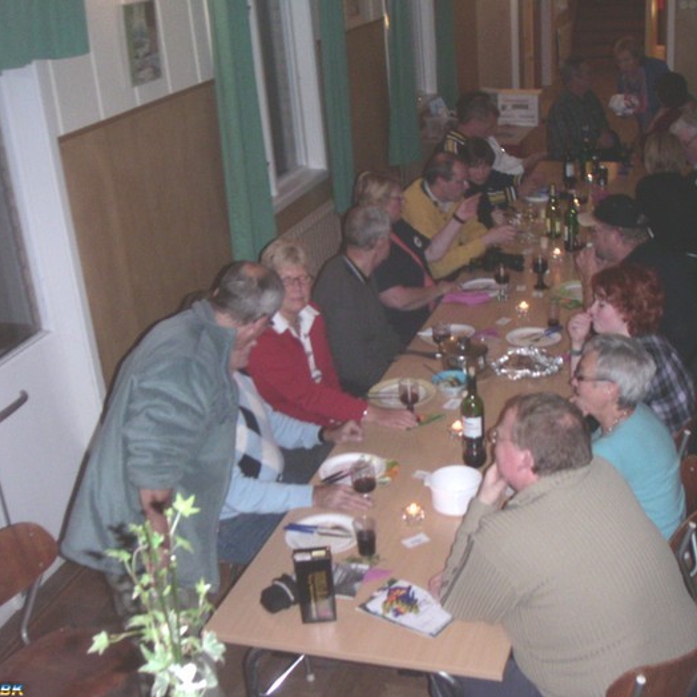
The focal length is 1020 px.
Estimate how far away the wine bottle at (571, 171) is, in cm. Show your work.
Opposite edges: (570, 156), (569, 190)
Real size ≈ 20.6 cm
Apparent size = √((570 − 569)² + (190 − 156)²) = 34 px
Distance from the camera = focal length × real size / apparent size = 1020 × 20.6 / 34 = 618.0 cm
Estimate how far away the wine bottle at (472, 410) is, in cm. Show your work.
Opposite edges: (470, 364), (475, 468)
Real size ≈ 32.8 cm
Apparent size = √((475 − 470)² + (468 − 364)²) = 104 px
Distance from the camera = focal length × real size / apparent size = 1020 × 32.8 / 104 = 321.7 cm
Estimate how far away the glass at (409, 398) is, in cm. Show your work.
Opposite edges: (407, 378), (409, 412)
Real size ≈ 11.7 cm
Apparent size = √((409 − 407)² + (412 − 378)²) = 34 px
Distance from the camera = focal length × real size / apparent size = 1020 × 11.7 / 34 = 351.0 cm
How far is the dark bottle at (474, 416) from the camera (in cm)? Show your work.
Opposite edges: (470, 365), (474, 468)
Real size ≈ 32.6 cm
Apparent size = √((474 − 470)² + (468 − 365)²) = 103 px
Distance from the camera = focal length × real size / apparent size = 1020 × 32.6 / 103 = 322.8 cm
